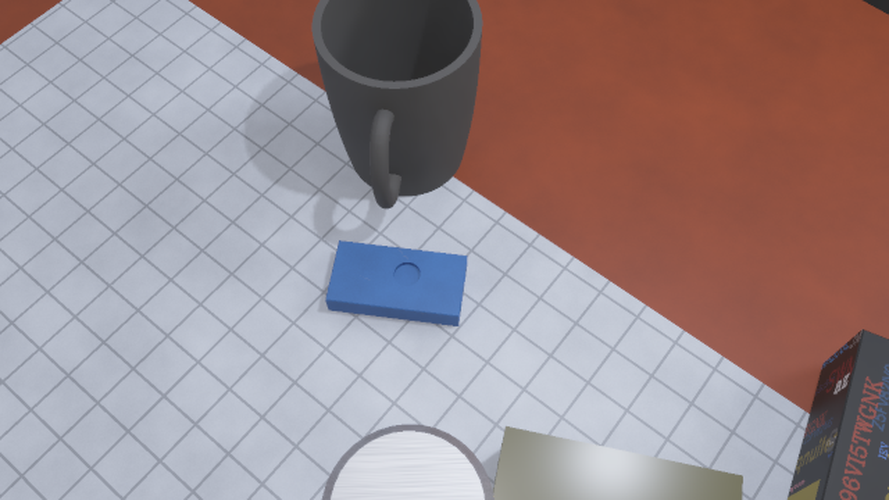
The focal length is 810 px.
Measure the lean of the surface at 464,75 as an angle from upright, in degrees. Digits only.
1
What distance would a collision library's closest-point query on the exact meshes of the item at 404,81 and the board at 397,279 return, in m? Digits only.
0.022
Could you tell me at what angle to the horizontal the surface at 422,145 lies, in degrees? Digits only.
86
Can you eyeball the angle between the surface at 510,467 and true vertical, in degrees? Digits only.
90
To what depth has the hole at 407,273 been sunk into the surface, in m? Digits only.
0.003
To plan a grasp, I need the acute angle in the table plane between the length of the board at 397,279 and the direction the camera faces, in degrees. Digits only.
82
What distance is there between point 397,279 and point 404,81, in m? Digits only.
0.119
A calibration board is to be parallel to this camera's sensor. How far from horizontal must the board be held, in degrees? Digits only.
29
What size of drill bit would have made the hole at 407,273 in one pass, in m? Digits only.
0.015
